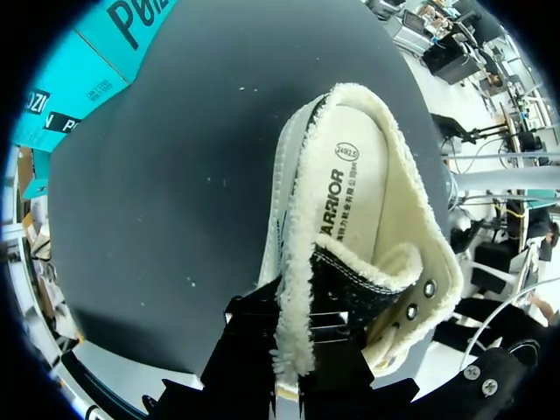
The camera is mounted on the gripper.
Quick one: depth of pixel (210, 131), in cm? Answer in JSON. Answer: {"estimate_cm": 14.5}
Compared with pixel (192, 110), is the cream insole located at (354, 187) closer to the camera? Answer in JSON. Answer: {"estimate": true}
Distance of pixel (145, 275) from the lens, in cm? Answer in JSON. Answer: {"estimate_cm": 14.1}
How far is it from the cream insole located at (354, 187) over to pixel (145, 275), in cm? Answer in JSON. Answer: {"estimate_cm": 20.4}
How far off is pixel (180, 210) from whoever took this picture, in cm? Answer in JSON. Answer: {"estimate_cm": 14.5}
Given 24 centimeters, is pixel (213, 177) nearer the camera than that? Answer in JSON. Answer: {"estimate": true}
